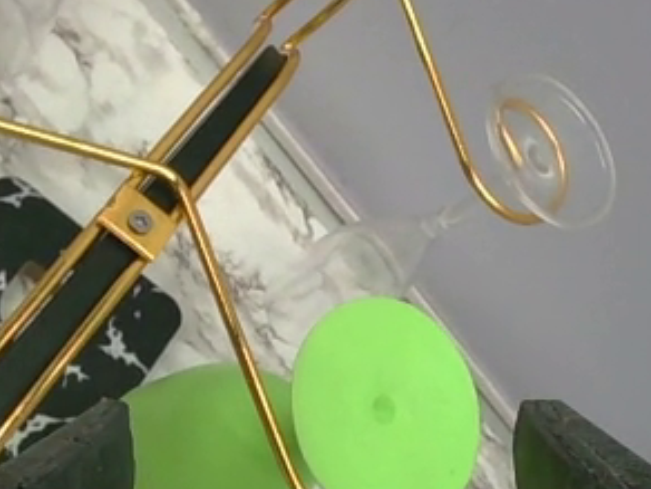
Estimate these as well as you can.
[request] Which would the camera see as farther away: the spot at (59, 282) or the spot at (458, 97)?
A. the spot at (458, 97) B. the spot at (59, 282)
[reply] A. the spot at (458, 97)
[request] Which would the camera see as farther away: the spot at (576, 114) or the spot at (542, 389)?
A. the spot at (576, 114) B. the spot at (542, 389)
[reply] B. the spot at (542, 389)
[request] Which would the camera see as farther away: the spot at (638, 59) or the spot at (253, 173)?
A. the spot at (253, 173) B. the spot at (638, 59)
[reply] A. the spot at (253, 173)
